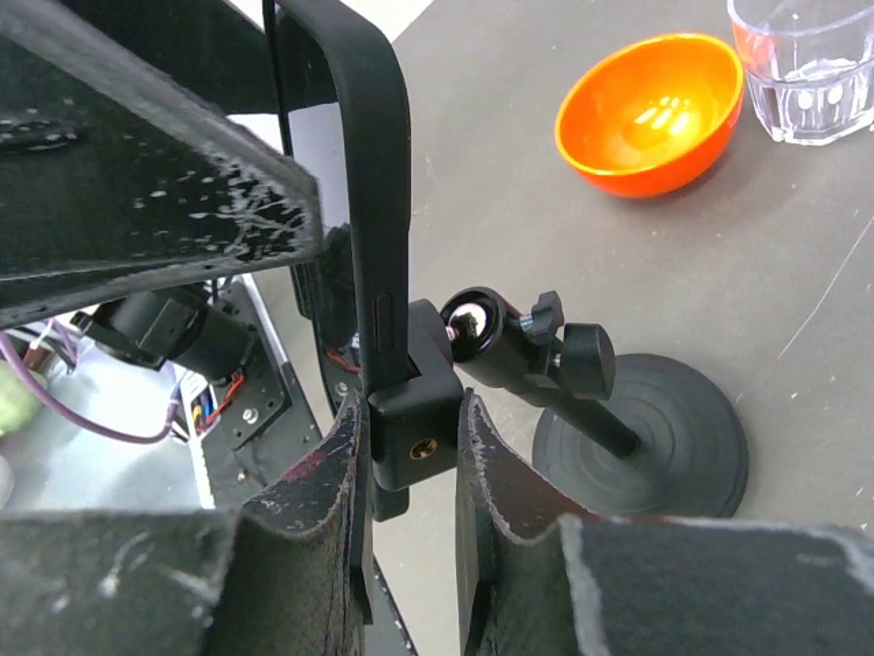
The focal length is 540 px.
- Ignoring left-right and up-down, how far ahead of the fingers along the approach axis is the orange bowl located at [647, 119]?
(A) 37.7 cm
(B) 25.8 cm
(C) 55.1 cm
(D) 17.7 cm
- B
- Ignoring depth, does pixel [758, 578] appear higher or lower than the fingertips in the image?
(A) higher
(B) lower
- B
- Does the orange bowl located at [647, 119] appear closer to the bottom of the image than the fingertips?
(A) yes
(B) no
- B
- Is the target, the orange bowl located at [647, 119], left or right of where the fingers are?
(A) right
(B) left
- A
